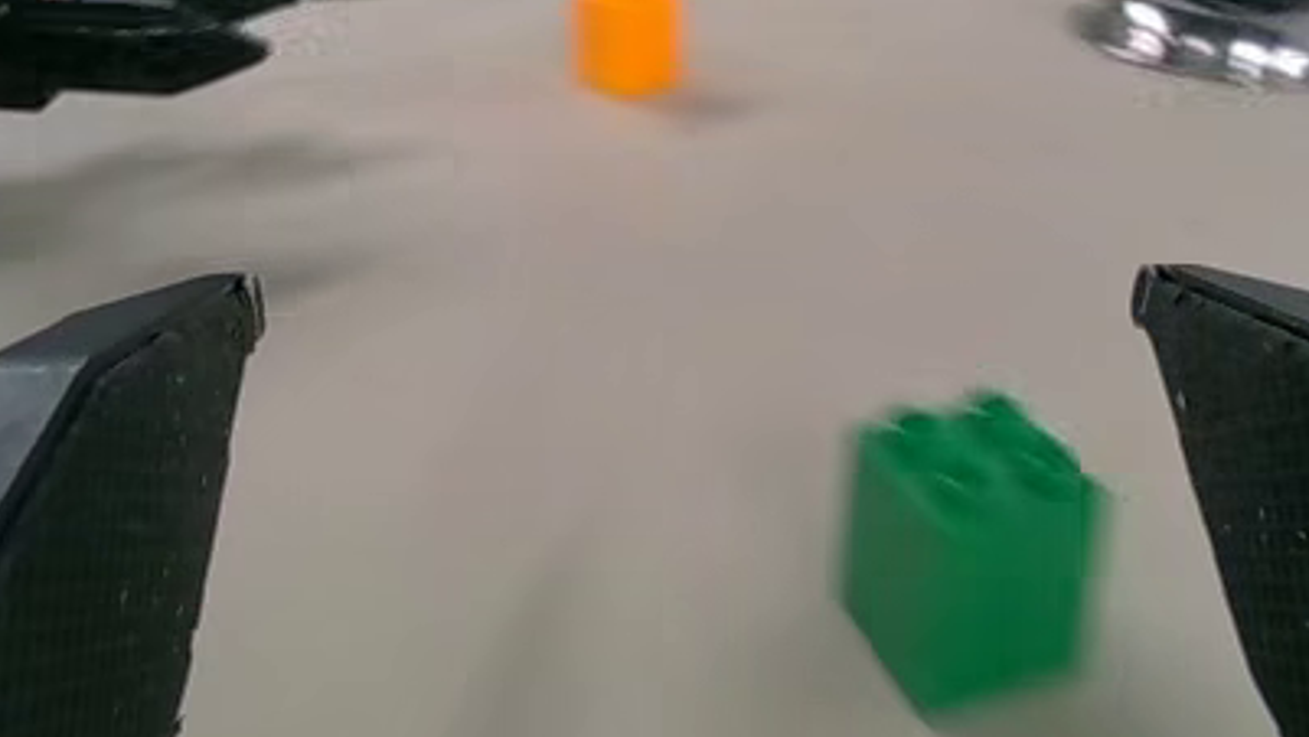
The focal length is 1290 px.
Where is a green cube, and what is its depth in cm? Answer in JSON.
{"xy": [964, 549], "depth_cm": 21.3}
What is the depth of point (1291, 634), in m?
0.081
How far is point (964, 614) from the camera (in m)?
0.219
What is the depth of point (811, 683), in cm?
23.3
